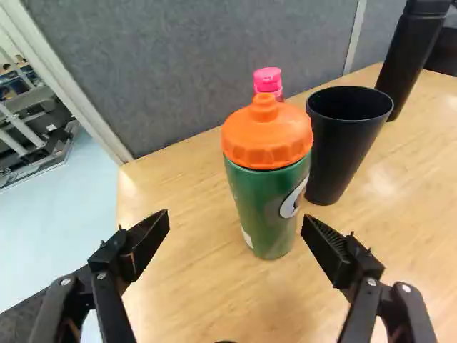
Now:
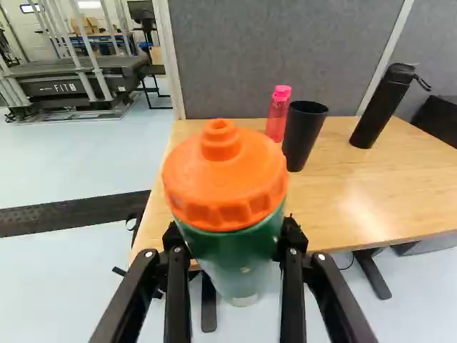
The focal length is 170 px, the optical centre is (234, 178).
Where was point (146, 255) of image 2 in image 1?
moved
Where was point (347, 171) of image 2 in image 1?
[400, 171]
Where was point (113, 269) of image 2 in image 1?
out of view
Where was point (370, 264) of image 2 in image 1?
hidden
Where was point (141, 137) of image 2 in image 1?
[98, 175]
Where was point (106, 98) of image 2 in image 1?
[37, 146]
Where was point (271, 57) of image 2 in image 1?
[223, 29]
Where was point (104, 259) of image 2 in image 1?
out of view
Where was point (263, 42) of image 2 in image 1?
[203, 8]
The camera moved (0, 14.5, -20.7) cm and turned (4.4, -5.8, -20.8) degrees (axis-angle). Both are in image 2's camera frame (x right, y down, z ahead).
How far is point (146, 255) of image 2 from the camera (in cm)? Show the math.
In image 1: it moved, so can't triangulate
Depth by eye ≈ 11.7 cm
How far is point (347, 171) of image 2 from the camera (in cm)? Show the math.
In image 1: (400, 171)
Lens distortion: small
Corrected for the turn = (400, 171) rotated by (-4.4, 5.8, 20.8) degrees = (428, 254)
Parallax in y = 254 - 171 = 83 px
Pixels from centre = 254 - 178 = 76 px
Depth = (focal length × move down - pixels from centre × move ahead) / parallax = (170 × 14.5 - 76 × (-20.7)) / 83 = (2465 - (-1573.2)) / 83 = 4038.2 / 83 = 48.7 cm
